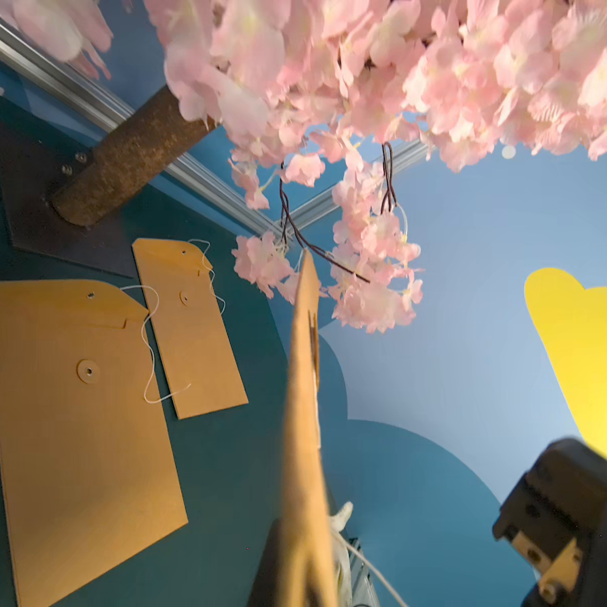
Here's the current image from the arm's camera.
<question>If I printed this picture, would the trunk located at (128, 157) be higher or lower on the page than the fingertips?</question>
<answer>Higher.</answer>
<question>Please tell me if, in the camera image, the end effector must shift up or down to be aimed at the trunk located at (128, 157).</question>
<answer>Up.</answer>
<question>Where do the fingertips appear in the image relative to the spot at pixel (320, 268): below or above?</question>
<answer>Below.</answer>
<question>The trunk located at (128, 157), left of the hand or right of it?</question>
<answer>Left.</answer>
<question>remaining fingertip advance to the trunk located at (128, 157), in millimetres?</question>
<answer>Roughly 303 mm.</answer>
